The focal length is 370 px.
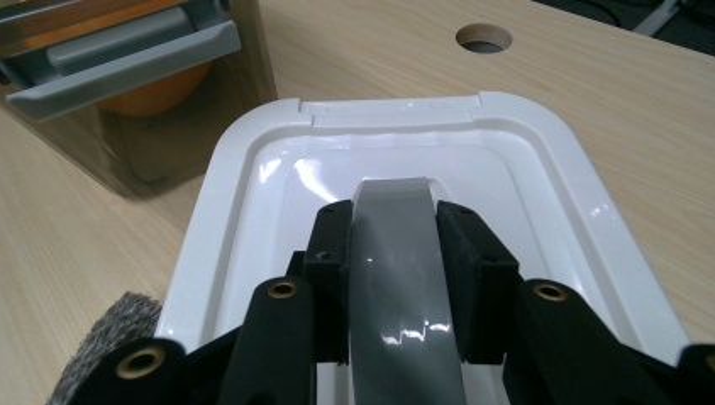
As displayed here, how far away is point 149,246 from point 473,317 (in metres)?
0.215

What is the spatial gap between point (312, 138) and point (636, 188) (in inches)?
7.92

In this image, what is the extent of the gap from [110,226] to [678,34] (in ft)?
6.561

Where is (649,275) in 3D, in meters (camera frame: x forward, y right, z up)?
(0.110, 0.088, -0.022)

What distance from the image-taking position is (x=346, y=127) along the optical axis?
18.0 centimetres

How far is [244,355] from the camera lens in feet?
0.173

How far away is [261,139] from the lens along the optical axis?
0.584 ft

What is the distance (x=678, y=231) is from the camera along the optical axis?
0.682 feet

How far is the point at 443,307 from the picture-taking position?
7.8 cm

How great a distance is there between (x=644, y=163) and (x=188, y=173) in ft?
0.990

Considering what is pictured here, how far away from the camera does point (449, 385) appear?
0.069 metres

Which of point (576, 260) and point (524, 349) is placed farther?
point (576, 260)

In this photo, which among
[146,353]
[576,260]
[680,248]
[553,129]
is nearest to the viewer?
[146,353]

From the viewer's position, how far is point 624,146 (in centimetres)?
24.7

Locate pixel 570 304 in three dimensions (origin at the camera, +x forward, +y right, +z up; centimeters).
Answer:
(6.5, 3.8, -1.8)

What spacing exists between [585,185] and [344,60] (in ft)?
0.772

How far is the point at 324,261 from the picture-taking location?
0.233 feet

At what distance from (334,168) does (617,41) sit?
11.97 inches

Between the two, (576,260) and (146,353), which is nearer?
(146,353)

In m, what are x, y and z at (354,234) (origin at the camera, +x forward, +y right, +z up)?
(0.091, -0.001, -0.008)

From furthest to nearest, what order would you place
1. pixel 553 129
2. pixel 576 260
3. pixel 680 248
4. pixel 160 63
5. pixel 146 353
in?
1. pixel 680 248
2. pixel 553 129
3. pixel 160 63
4. pixel 576 260
5. pixel 146 353

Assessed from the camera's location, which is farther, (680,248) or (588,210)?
(680,248)

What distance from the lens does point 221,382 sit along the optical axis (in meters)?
0.062
